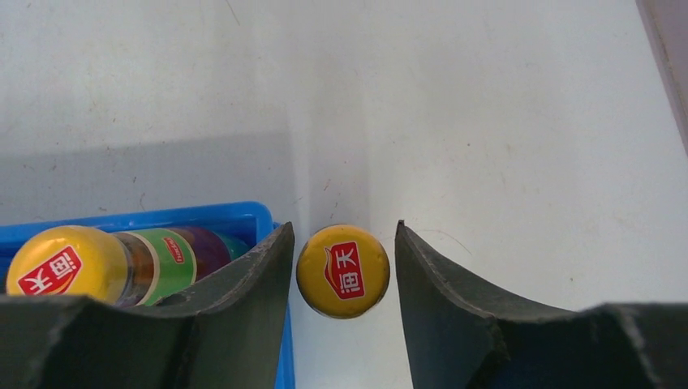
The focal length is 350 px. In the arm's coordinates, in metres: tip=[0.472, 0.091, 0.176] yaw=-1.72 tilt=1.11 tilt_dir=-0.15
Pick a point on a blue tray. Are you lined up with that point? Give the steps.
Blue tray: at (239, 219)
Where the gripper would land, going straight down: (343, 234)
Gap right in the picture: about -0.069 m
Gap up in the picture: about 0.019 m
Picture right, in the arm's axes = (cos(yaw), sin(yaw)) = (cos(-1.72), sin(-1.72)) = (-0.149, -0.989)
Picture up, in the arm's axes = (-sin(yaw), cos(yaw)) = (0.989, -0.149)
Move = gap right * picture right + gap up * picture up = -0.069 * (-0.149, -0.989) + 0.019 * (0.989, -0.149) = (0.029, 0.065) m
Goal = tip + move = (0.472, 0.091) + (0.029, 0.065) = (0.501, 0.156) m
Length of the move = sqrt(0.029^2 + 0.065^2) = 0.071 m
Lined up (within 0.02 m)? 0.071 >= 0.02, so no
